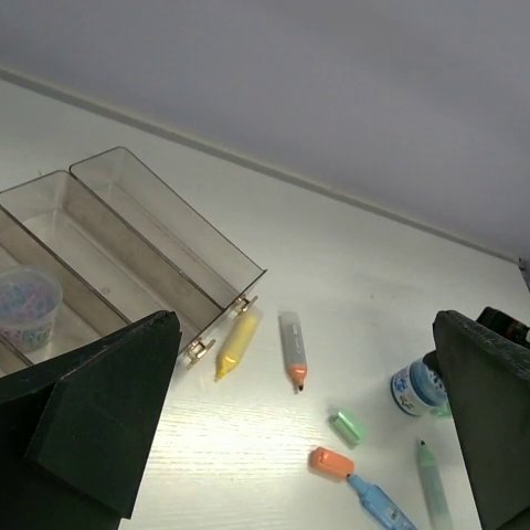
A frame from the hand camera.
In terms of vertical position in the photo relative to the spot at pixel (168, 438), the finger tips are further up.
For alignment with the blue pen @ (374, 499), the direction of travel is right.
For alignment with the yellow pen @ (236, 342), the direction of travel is left.
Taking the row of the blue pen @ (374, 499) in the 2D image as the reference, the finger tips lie above it.
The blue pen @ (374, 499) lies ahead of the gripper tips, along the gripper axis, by 1.9 centimeters.
